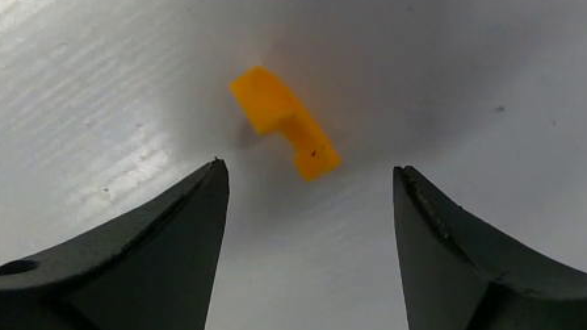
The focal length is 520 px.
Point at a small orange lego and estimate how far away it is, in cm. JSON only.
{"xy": [285, 121], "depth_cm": 15.6}
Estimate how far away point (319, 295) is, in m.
0.189
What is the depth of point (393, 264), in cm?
18.8
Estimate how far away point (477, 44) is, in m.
0.157
